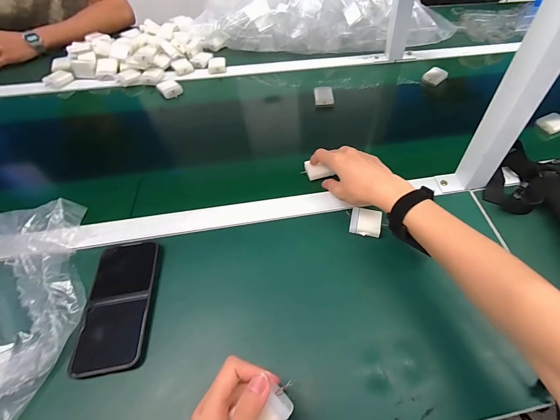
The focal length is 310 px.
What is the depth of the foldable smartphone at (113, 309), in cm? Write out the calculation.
Edge pixels: (139, 242), (102, 375)
Real size across the view ≈ 18.1 cm
Size in pixels = sqrt((139 - 102)^2 + (375 - 242)^2) = 138 px
Distance = focal length * real size / size in pixels = 310 * 18.1 / 138 = 40.7 cm
